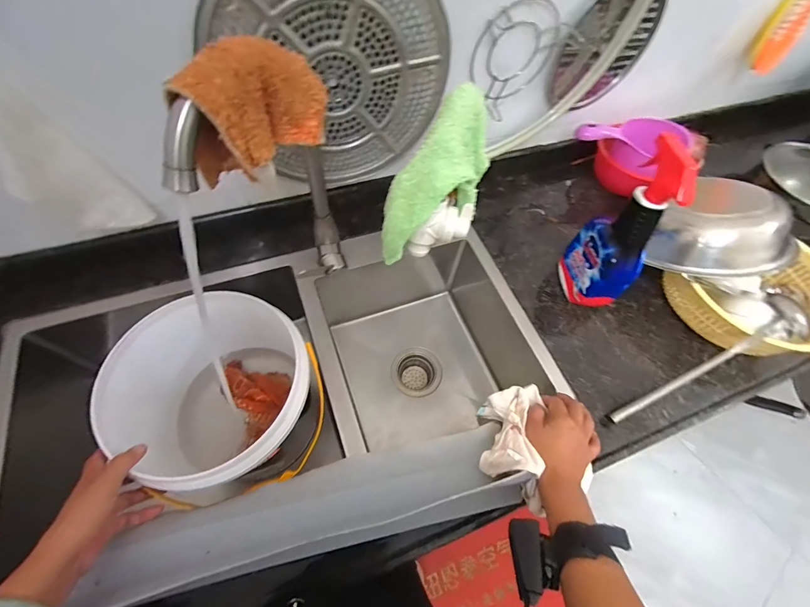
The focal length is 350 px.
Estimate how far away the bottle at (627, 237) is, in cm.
53.6
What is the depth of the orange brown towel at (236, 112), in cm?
34.1
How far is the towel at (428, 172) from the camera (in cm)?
44.4
